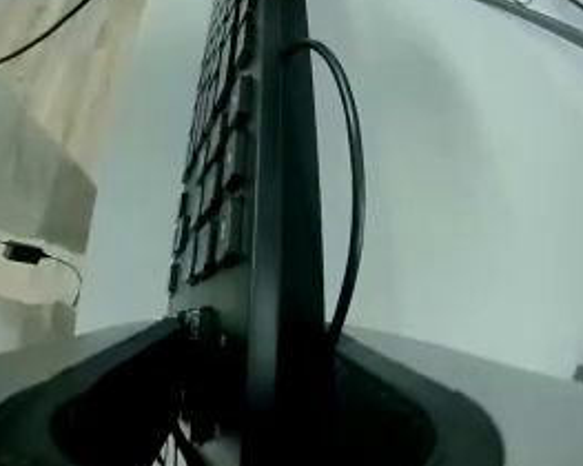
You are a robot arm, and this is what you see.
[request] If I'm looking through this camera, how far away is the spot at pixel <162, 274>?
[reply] 18.1 cm
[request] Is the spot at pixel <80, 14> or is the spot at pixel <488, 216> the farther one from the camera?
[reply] the spot at pixel <80, 14>
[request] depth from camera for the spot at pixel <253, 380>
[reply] 7.5 cm
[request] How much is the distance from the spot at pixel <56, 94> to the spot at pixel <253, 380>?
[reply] 152.0 cm
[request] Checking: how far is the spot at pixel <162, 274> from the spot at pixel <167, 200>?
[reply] 4.5 cm
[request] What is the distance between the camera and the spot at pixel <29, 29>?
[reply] 120.3 cm
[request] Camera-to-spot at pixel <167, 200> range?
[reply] 19.3 cm
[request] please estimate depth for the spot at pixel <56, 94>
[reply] 109.4 cm
